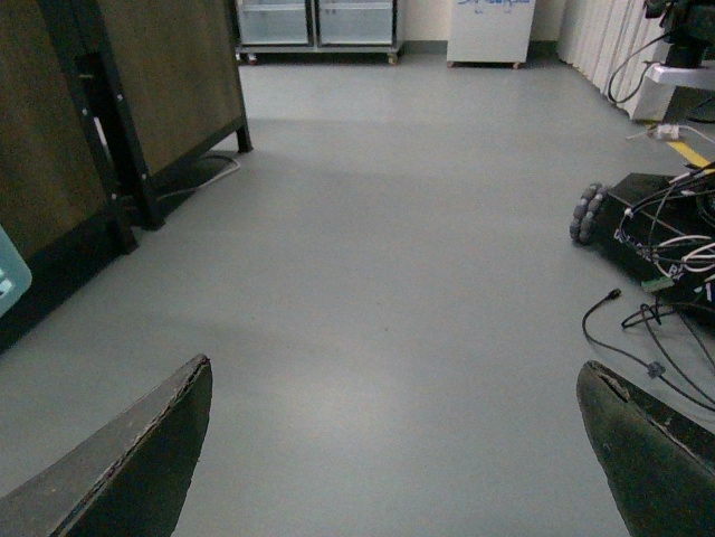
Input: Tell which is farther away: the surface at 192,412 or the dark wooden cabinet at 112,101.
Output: dark wooden cabinet at 112,101
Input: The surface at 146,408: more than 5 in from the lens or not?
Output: No.
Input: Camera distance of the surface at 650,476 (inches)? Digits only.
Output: 3.1
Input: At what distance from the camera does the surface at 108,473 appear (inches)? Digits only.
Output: 2.6
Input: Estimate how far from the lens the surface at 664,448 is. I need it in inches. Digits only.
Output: 2.9
